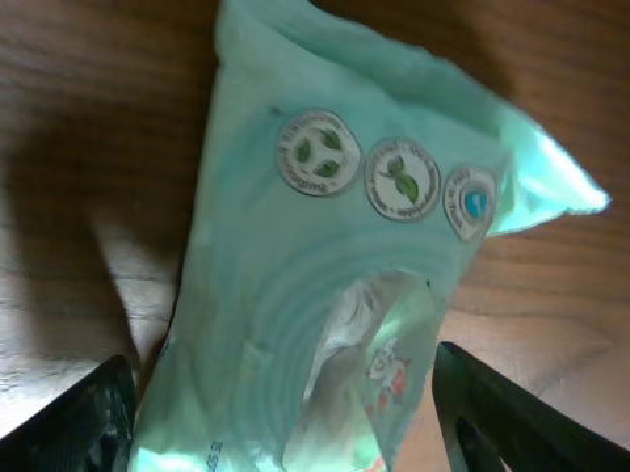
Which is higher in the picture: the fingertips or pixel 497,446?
the fingertips
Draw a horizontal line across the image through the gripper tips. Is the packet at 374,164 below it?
no
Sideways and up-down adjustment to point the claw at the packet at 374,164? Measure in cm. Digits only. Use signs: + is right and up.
[+1.8, +5.1]
